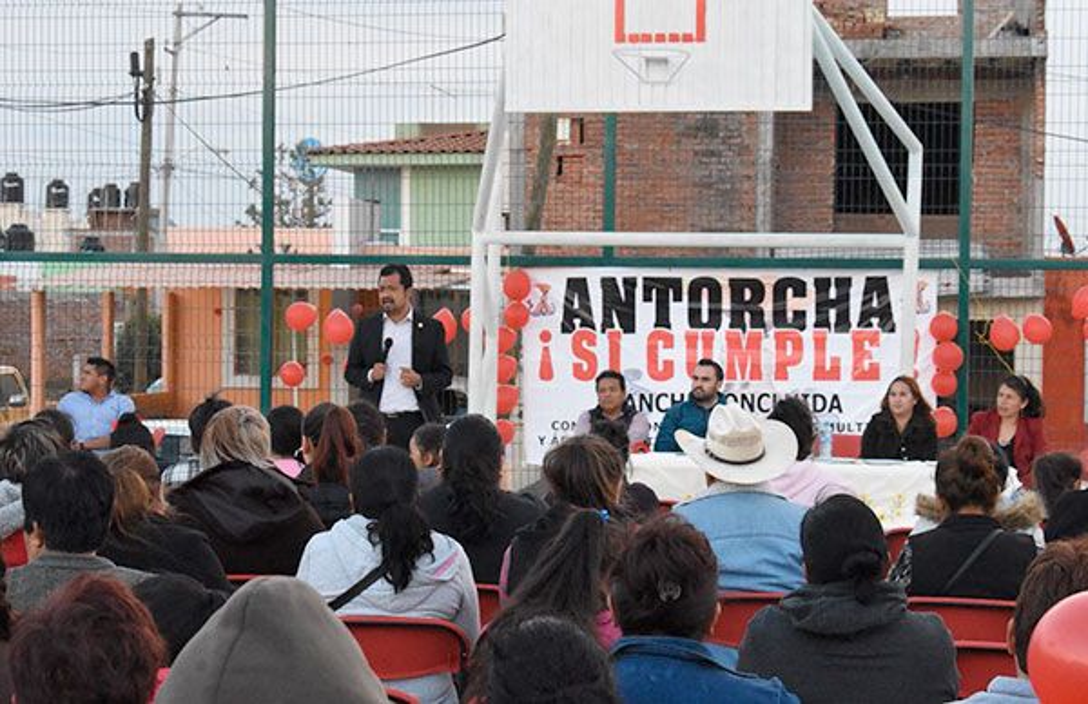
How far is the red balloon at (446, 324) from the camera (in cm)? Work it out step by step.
Opposite edges: (439, 308), (454, 338)
True size ~ 22.1 cm
Size in the image = sqrt((454 - 439)**2 + (338 - 308)**2) = 34 px
Focal length ~ 1790 px
Distance = focal length * true size / size in the image = 1790 * 22.1 / 34 = 1163.5 cm
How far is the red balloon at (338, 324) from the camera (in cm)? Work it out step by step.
Opposite edges: (338, 308), (338, 345)
True size ~ 24.3 cm
Size in the image = 345 - 308 = 37 px
Distance = focal length * true size / size in the image = 1790 * 24.3 / 37 = 1175.6 cm
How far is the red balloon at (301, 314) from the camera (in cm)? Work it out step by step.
Opposite edges: (284, 316), (318, 316)
True size ~ 22.3 cm
Size in the image = 318 - 284 = 34 px
Distance = focal length * true size / size in the image = 1790 * 22.3 / 34 = 1174.0 cm
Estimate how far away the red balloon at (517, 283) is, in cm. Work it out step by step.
Opposite edges: (517, 268), (517, 301)
True size ~ 21.7 cm
Size in the image = 301 - 268 = 33 px
Distance = focal length * true size / size in the image = 1790 * 21.7 / 33 = 1177.1 cm
